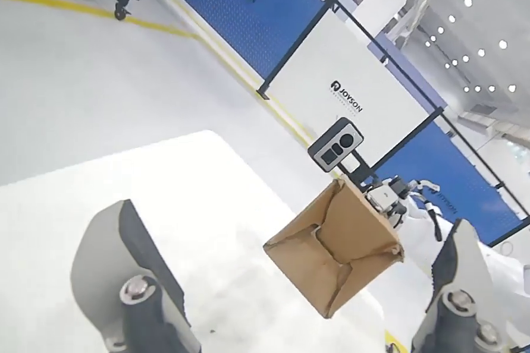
[request] Checking: how far is the counter located at column 31, row 246 from the carton located at column 334, row 251, in centimeters? Round it.
[reply] 28
[request] The carton located at column 334, row 251 width, in centimeters? Round it.
[reply] 9
[request] Let me know the depth of the carton located at column 334, row 251. Give it in centimeters. Round it.
[reply] 24
[request] How far does the counter located at column 31, row 246 lie from the point of view of this shot, in centimeters? Round it.
[reply] 25
